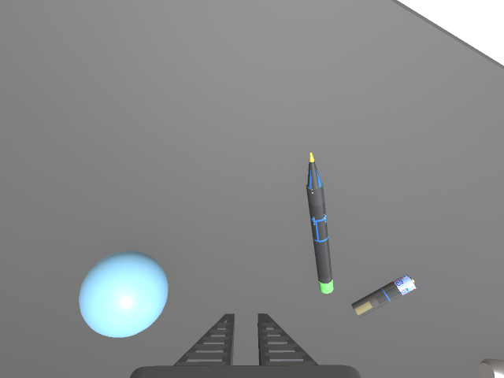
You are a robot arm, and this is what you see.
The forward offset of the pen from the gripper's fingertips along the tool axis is 3.5 cm.
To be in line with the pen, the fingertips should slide 4.2 cm to the right.
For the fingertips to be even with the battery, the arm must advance 5.4 cm.
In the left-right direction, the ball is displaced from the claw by 5.7 cm to the left.
